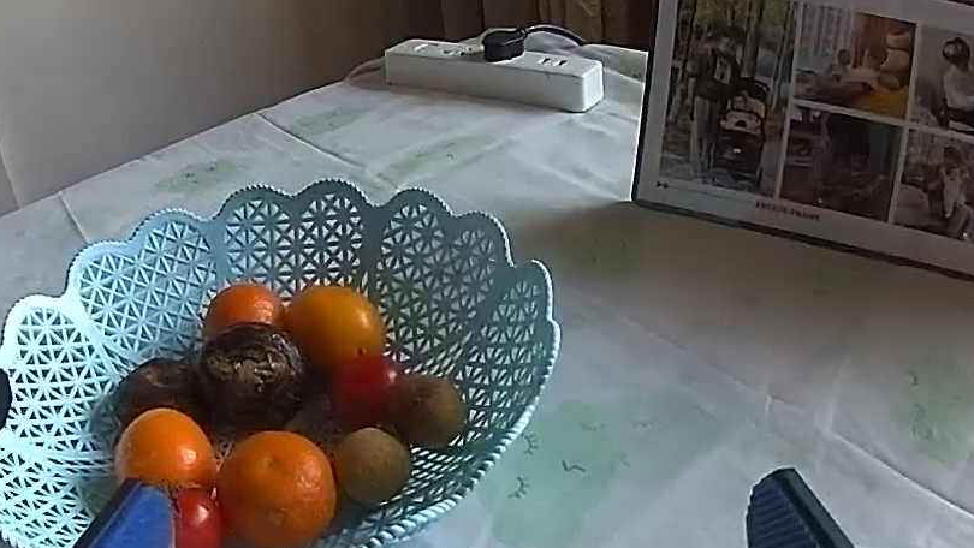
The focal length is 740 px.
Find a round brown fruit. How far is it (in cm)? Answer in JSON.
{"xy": [369, 464], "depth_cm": 23.5}
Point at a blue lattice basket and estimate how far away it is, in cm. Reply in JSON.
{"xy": [469, 311], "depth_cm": 29.3}
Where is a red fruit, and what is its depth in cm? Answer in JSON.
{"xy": [362, 382], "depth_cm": 26.6}
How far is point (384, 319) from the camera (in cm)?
31.6
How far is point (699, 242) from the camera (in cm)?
37.6
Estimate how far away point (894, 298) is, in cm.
32.1
